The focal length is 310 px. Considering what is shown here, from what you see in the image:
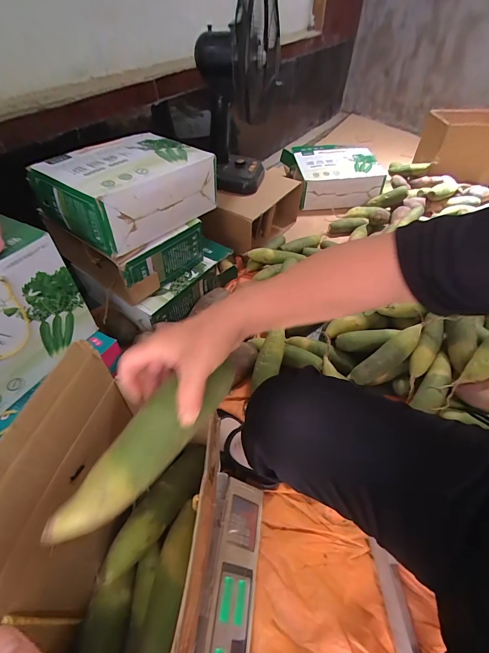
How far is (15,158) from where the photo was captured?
2.493 feet

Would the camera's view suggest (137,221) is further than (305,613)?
Yes

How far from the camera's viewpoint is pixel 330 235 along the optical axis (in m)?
1.31

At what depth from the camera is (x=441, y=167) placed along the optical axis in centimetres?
146.1

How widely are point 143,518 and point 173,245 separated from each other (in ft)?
2.03

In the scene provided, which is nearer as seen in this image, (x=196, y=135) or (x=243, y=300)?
(x=243, y=300)

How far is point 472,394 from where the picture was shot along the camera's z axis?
0.71 meters

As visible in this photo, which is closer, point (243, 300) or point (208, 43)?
point (243, 300)

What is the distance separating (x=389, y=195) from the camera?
4.362 feet

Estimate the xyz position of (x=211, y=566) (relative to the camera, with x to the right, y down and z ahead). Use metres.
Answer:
(-0.052, 0.376, 0.490)

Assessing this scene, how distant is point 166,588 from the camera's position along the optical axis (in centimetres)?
38.8

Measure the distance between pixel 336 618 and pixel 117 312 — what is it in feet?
2.83

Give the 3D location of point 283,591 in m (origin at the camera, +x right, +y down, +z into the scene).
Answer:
(0.068, 0.466, 0.550)

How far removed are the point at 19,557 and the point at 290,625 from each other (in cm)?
46.3

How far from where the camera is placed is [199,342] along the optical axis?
0.956ft

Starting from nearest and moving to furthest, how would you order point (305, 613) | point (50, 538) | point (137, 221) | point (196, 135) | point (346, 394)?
1. point (50, 538)
2. point (346, 394)
3. point (305, 613)
4. point (137, 221)
5. point (196, 135)

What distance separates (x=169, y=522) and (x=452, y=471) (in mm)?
368

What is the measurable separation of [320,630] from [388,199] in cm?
140.9

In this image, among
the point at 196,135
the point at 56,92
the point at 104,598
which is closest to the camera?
the point at 104,598

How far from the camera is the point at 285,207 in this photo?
1.25 m

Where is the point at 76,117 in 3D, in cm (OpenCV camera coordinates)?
(-51.9, -64.6, 96.5)

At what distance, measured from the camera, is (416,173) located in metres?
1.53

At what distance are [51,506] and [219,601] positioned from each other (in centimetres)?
33.5
